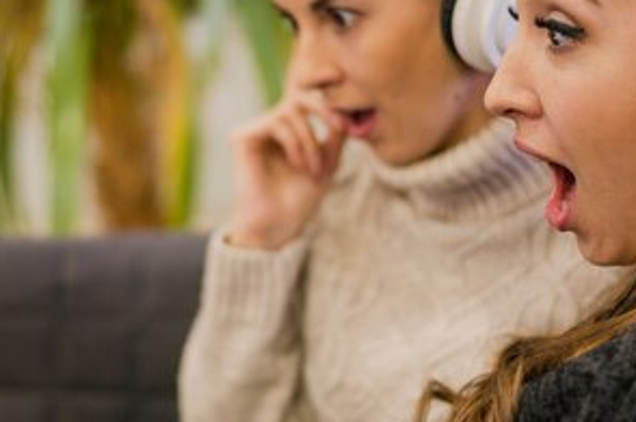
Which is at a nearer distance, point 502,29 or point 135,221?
point 502,29

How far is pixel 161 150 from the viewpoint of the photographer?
2.67m

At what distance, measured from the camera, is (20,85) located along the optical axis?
8.74 ft

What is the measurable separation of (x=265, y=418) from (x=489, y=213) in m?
0.25

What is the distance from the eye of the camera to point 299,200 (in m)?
1.63

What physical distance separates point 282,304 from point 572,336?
21.0 inches

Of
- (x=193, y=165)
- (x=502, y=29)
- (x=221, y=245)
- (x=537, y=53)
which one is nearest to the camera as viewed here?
(x=537, y=53)

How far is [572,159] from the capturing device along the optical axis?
3.46 feet

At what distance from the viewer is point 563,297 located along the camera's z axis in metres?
1.43

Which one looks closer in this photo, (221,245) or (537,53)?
(537,53)

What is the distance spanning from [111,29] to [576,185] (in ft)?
5.37

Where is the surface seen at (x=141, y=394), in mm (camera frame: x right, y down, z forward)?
(-160, 167, 1783)

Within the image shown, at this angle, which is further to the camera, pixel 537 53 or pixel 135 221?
pixel 135 221

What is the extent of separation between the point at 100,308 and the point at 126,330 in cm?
3

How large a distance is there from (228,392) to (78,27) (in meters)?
1.02

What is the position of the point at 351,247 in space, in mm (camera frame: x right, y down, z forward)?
(28, 30, 1624)

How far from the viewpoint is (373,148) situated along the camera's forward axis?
1.56 metres

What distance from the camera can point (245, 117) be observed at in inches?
169

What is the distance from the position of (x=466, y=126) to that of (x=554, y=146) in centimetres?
48

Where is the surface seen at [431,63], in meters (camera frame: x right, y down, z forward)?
(0.09, -0.11, 1.50)

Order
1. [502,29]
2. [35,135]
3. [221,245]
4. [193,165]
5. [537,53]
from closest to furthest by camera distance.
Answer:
[537,53]
[502,29]
[221,245]
[193,165]
[35,135]

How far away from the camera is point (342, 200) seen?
1662 mm

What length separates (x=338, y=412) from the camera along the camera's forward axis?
155 cm
